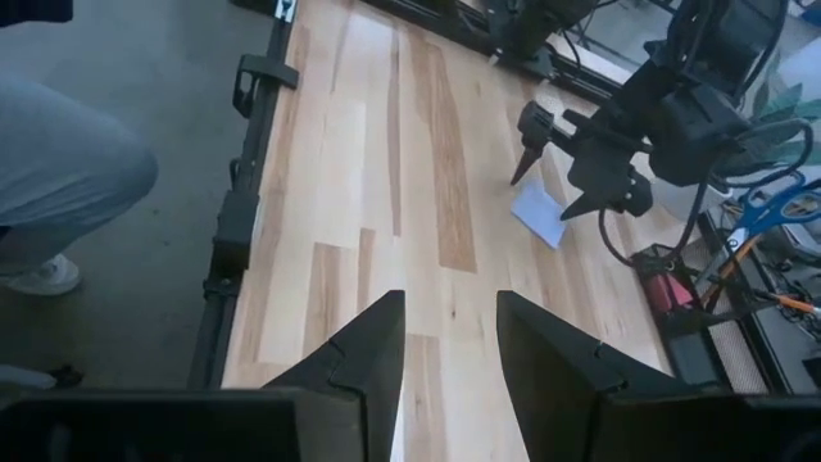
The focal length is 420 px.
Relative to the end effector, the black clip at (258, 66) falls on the left.
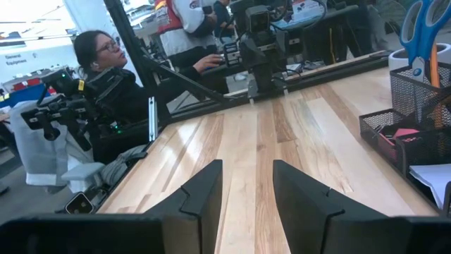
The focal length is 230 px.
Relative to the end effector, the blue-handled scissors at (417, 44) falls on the right.
